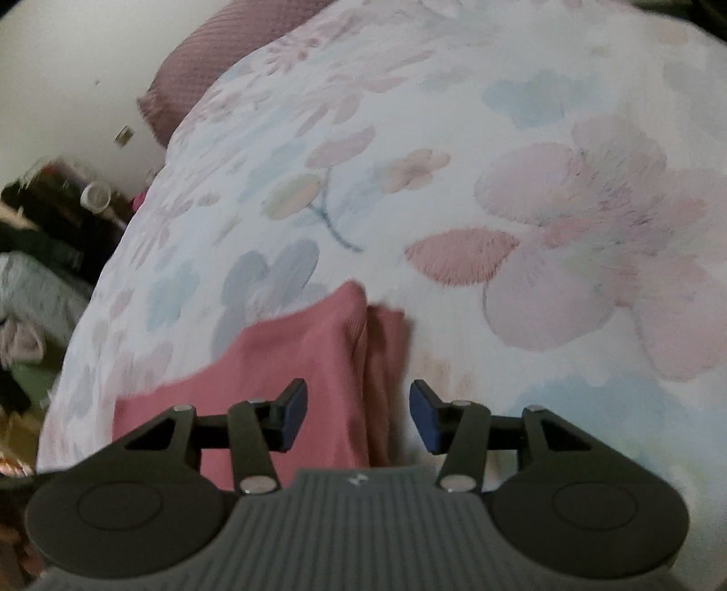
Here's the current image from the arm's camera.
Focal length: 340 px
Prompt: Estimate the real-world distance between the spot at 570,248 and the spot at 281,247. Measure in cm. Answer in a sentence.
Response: Taking depth into account, the spot at 570,248 and the spot at 281,247 are 27.8 centimetres apart.

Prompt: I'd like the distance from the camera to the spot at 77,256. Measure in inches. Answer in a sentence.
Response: The camera sees the spot at 77,256 at a depth of 68.1 inches.

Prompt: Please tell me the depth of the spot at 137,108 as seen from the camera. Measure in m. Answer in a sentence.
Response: The spot at 137,108 is at a depth of 1.749 metres.

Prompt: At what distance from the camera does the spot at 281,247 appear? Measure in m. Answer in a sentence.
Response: In this image, the depth of the spot at 281,247 is roughly 0.357 metres.

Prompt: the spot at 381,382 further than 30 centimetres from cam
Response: No.

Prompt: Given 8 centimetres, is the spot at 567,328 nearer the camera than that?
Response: No.

